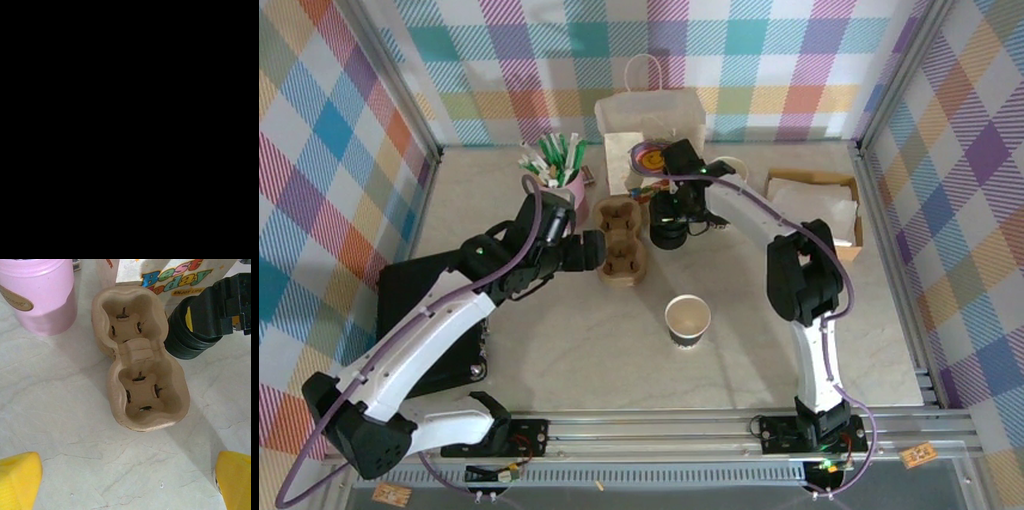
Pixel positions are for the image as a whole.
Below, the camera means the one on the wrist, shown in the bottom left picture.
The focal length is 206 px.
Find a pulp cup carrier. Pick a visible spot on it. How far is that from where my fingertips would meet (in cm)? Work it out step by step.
Where the fingertips would meet: pixel (128, 462), depth ≈ 9.3 cm
Pulp cup carrier: pixel (140, 385), depth ≈ 31.9 cm
Ahead = object depth - fingertip depth = 31.9 - 9.3 = 22.6 cm
Right of the fingertips ≈ 2.0 cm
Down from the fingertips ≈ -3.5 cm
Straight-line distance = sqrt(ahead^2 + right^2 + down^2) = sqrt(22.6^2 + 2.0^2 + (-3.5)^2) = 23.0 cm
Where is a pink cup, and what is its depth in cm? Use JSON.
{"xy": [41, 290], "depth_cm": 25.3}
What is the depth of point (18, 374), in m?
0.328
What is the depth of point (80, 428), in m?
0.323
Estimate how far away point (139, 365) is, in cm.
29.3
